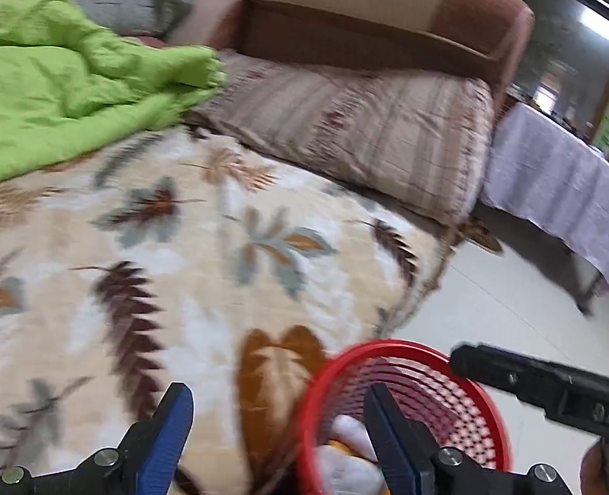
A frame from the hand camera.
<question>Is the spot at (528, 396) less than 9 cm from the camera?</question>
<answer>No</answer>
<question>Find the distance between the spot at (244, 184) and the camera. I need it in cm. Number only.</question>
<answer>51.1</answer>
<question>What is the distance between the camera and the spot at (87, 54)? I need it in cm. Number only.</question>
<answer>53.5</answer>
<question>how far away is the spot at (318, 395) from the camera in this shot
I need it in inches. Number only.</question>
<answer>9.7</answer>
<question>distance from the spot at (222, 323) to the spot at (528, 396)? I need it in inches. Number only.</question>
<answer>9.6</answer>
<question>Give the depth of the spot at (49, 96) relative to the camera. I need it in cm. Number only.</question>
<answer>49.8</answer>
